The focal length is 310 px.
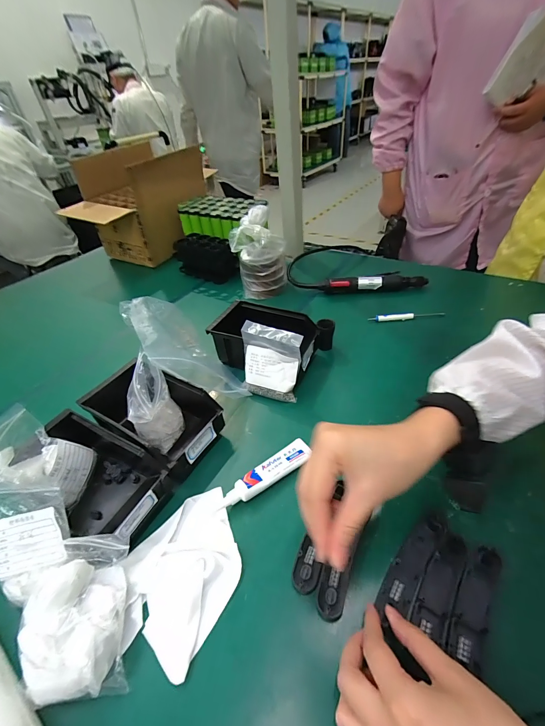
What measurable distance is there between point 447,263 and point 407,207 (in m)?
0.257

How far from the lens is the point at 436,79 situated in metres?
0.819

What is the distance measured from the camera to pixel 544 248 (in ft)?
2.202

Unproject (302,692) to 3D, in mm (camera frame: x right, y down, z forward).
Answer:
(25, 273, 258)

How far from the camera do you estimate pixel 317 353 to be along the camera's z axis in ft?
1.893

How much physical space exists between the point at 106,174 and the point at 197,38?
5.479 feet

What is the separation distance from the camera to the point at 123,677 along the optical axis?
0.875 ft

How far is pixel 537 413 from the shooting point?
285 millimetres

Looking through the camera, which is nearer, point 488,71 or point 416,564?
point 416,564

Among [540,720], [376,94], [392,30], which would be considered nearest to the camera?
[540,720]

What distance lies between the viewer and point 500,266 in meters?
0.765

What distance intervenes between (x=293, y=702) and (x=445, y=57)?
1.225m

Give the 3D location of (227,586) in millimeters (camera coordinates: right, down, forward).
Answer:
(-44, 223, 309)

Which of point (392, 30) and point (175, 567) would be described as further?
point (392, 30)

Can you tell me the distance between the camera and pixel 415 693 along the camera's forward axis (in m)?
0.197

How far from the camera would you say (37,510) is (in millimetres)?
298

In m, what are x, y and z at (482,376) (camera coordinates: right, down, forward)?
(0.195, 0.012, 0.289)

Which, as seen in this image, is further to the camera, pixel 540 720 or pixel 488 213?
pixel 488 213

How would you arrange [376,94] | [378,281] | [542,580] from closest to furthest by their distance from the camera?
[542,580]
[378,281]
[376,94]

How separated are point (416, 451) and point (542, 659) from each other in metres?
0.206

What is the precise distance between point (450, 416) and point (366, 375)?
0.271 meters

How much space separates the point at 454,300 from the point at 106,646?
30.16 inches

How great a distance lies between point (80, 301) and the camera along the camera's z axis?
81.9cm
